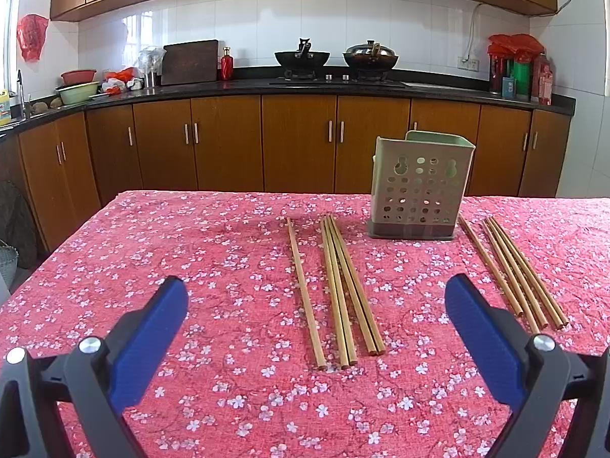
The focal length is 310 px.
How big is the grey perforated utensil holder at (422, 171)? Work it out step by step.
Actual size ≈ 15.2 cm
Edges: (416, 238), (426, 132)
Size in the image = √((426 - 416)² + (238 - 132)²) = 106 px
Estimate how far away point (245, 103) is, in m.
1.464
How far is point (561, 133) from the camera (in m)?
1.496
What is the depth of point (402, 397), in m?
0.196
